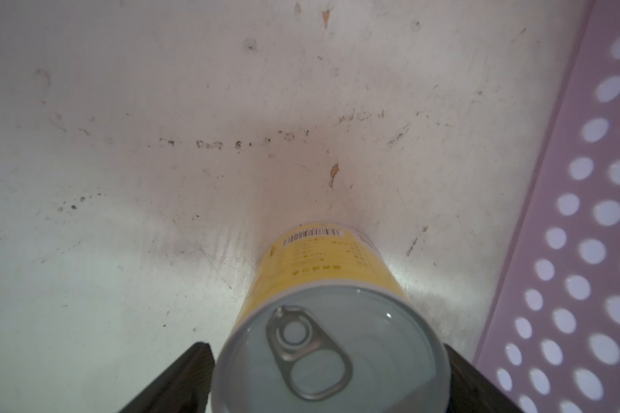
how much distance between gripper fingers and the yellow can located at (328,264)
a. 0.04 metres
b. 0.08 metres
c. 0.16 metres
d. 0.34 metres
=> a
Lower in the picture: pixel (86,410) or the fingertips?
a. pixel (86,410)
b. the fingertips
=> a
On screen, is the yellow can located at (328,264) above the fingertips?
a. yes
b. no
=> a
